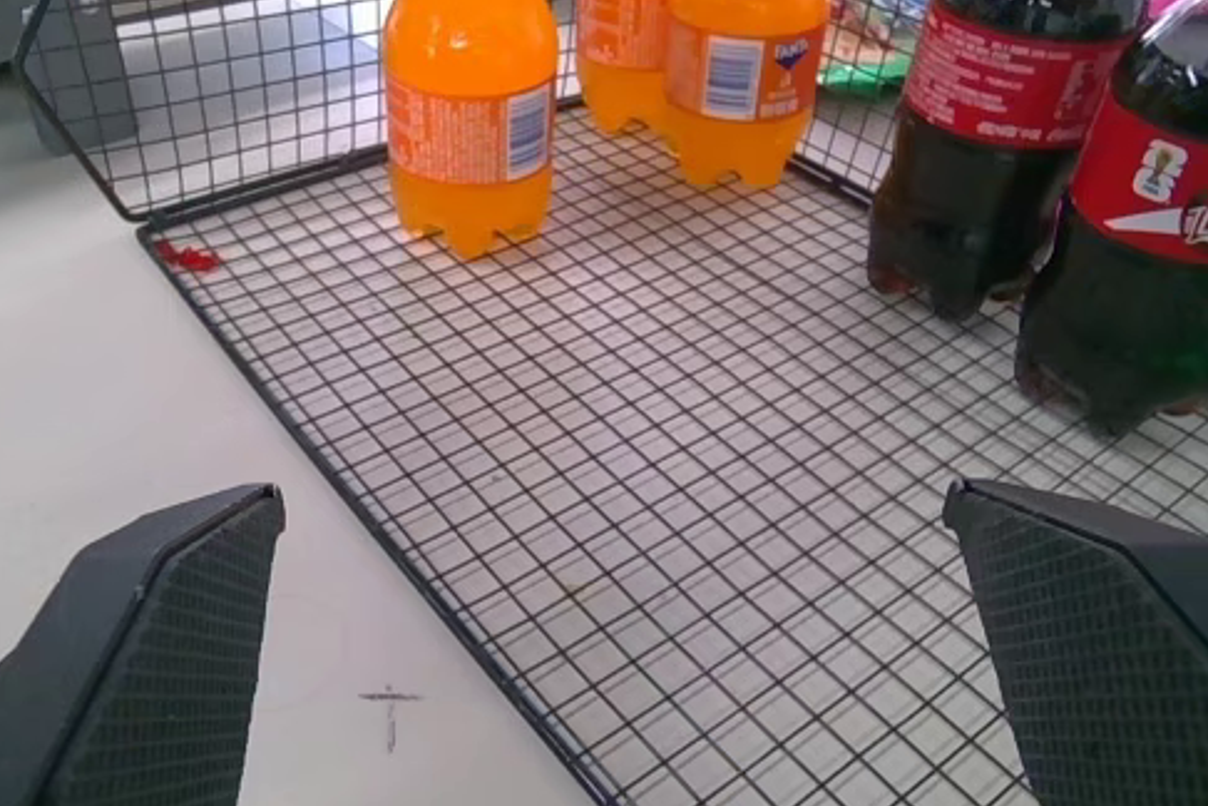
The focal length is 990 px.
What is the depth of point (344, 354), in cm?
33.1
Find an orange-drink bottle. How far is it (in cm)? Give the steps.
Pixel: (749, 8)
Endpoints: (673, 14), (823, 30)
Span in pixels = √((823 - 673)² + (30 - 14)²) = 151 px
Actual span ≈ 5.8 cm
Depth = focal length · actual span / span in pixels = 990 · 5.8 / 151 = 38.0 cm
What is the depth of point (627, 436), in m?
0.31
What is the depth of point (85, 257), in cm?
36.9
